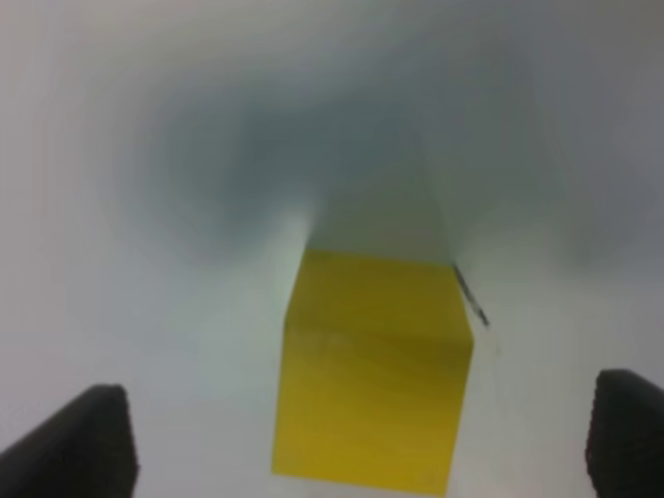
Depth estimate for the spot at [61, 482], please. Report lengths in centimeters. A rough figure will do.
9 cm.
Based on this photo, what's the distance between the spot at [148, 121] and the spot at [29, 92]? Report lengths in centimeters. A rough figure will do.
That's roughly 3 cm.
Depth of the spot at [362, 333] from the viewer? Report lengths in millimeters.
Estimated at 128 mm.
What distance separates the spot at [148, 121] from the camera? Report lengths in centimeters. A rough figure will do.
I'd say 16 cm.
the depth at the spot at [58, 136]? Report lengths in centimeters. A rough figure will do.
Estimated at 16 cm.
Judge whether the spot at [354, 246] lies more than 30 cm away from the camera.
no
